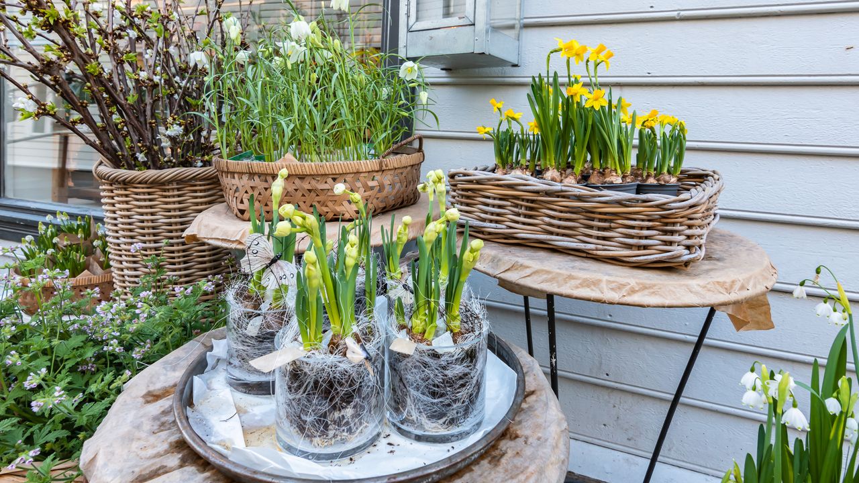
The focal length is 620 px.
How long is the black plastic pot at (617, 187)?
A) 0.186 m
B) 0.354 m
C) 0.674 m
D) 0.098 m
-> D
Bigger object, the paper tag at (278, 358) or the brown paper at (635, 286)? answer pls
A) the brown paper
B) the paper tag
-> A
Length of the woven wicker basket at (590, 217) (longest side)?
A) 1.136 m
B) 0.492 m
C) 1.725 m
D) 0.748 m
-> B
